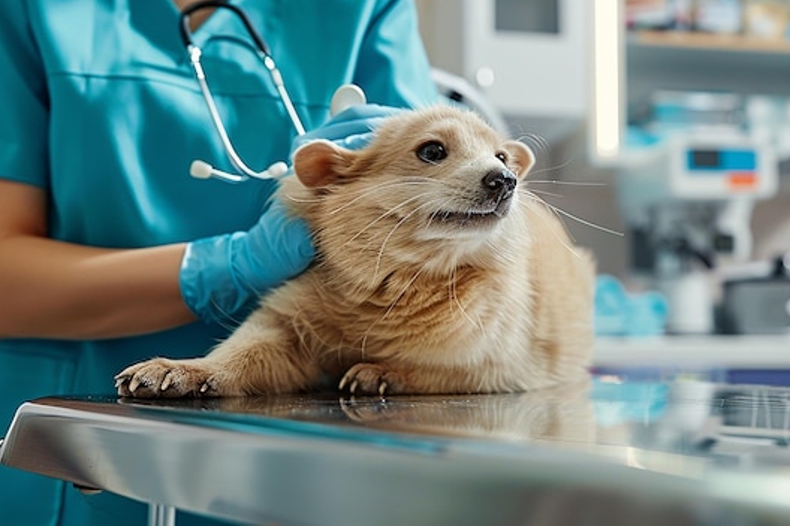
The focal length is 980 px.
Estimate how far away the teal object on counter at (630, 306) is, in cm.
249.4
